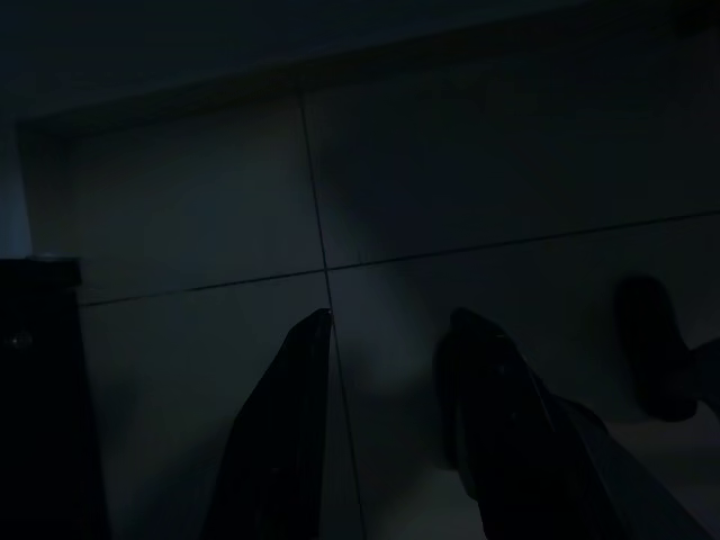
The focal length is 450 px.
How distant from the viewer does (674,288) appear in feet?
1.945

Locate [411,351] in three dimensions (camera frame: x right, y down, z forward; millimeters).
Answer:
(73, 110, 629)

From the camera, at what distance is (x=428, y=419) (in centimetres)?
62.7

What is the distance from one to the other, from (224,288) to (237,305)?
0.107 feet

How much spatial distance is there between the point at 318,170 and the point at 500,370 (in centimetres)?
59.4

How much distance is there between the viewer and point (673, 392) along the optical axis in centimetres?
57.1

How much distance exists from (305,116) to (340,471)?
1.674 ft

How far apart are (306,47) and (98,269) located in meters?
0.462

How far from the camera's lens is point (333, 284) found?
2.104ft

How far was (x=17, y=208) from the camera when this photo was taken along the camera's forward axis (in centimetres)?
60.3

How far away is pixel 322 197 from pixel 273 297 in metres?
0.160

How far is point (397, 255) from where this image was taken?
2.066ft

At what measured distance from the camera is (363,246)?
0.635 metres

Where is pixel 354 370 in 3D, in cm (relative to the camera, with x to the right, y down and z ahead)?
(-0.5, 13.8, 63.8)

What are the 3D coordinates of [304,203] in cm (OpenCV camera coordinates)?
(-7.7, -9.9, 64.7)

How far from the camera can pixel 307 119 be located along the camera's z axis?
0.645 metres

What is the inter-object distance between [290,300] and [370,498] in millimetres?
303

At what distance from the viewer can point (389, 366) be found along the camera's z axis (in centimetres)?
63.2
